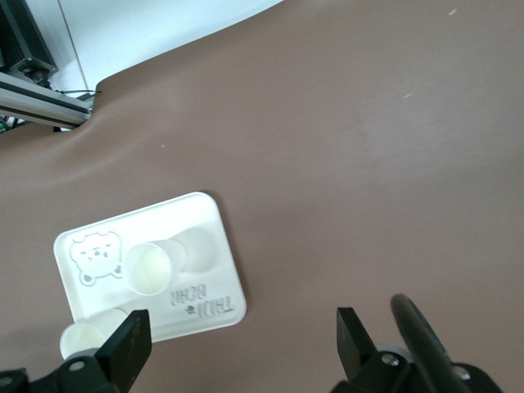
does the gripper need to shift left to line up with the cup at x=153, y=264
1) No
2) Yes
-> 2
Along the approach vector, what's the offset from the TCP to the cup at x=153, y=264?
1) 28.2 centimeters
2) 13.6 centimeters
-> 1
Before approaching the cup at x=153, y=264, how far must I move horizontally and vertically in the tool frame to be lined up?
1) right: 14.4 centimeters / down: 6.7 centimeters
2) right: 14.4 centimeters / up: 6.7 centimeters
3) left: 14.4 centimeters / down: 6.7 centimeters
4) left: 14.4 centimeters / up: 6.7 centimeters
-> 3
